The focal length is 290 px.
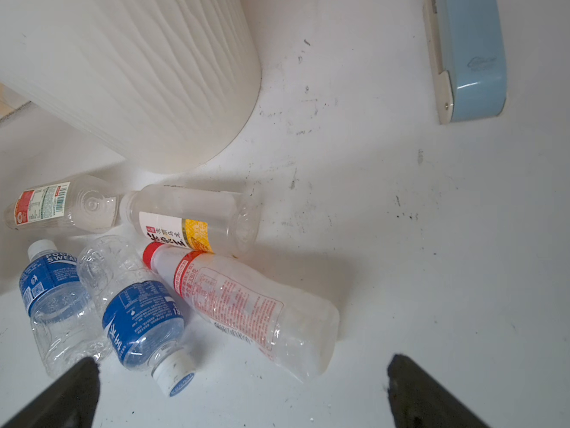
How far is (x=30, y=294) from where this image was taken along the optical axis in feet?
0.894

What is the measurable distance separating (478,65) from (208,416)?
1.142 ft

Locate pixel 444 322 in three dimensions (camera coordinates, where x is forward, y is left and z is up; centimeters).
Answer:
(23.8, -11.6, -7.6)

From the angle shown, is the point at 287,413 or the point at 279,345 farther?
the point at 287,413

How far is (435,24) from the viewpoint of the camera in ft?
1.004

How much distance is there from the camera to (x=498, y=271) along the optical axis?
0.241m

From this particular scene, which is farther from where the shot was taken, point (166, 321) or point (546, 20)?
point (546, 20)

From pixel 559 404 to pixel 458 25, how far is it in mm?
258

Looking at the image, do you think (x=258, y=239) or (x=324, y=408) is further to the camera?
(x=258, y=239)

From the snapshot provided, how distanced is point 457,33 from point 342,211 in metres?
0.160

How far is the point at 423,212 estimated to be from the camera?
0.875ft

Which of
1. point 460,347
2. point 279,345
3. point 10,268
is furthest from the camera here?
point 10,268

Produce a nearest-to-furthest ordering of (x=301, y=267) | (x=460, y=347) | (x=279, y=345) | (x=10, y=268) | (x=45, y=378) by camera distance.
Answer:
1. (x=279, y=345)
2. (x=460, y=347)
3. (x=301, y=267)
4. (x=45, y=378)
5. (x=10, y=268)

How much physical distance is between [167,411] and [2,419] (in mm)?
234

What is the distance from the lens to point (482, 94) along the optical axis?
0.246 metres

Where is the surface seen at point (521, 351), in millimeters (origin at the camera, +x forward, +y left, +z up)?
(223, -156, -87)

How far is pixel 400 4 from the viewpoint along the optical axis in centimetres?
34.3

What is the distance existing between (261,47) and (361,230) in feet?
0.866

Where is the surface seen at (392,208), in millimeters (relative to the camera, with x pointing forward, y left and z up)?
(274, -92, 5)

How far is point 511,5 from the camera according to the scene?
30.7 centimetres

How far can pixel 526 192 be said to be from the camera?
0.253 metres

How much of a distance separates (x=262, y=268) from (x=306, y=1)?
332mm

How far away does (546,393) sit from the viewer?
21.4 centimetres
